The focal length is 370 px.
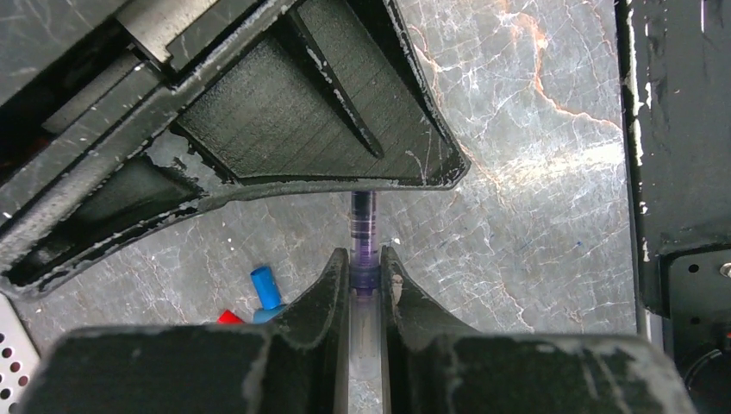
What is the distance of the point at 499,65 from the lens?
23.8cm

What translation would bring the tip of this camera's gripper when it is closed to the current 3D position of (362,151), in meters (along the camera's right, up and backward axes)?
(-0.001, 0.035, 0.043)

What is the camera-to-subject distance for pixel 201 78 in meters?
0.070

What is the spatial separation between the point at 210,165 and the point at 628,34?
0.258 m

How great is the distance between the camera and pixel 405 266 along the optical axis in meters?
0.282

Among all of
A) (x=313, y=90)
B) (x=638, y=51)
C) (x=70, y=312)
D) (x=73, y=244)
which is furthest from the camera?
(x=70, y=312)

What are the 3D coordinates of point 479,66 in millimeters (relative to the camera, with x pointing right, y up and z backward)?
(70, 91, -239)

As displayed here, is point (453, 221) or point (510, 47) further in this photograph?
point (453, 221)

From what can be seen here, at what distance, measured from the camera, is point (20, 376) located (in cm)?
32.8

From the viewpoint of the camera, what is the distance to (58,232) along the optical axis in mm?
73

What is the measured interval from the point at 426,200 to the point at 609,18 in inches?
6.22

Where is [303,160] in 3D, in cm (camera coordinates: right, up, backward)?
(-1.8, 1.2, -9.8)

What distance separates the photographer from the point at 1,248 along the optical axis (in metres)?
0.063

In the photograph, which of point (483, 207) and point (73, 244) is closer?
point (73, 244)

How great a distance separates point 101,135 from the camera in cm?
6.5

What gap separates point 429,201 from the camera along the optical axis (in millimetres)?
266

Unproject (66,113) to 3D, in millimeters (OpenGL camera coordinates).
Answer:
(-56, 17, -68)

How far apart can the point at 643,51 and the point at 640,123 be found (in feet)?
0.143

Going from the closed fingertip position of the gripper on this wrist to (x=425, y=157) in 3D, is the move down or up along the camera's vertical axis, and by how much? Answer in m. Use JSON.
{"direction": "up", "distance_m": 0.035}

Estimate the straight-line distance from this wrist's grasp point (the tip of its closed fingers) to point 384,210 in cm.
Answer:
12.5

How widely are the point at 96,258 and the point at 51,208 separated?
0.013 meters

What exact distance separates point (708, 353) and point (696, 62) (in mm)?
194

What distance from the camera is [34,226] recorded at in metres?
0.064

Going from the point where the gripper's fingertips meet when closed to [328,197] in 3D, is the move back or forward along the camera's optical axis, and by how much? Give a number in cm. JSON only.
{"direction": "forward", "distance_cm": 12.6}

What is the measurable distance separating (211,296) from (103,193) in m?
0.257

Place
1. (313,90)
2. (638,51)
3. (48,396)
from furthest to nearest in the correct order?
(638,51), (313,90), (48,396)

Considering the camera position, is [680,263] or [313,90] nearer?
[313,90]
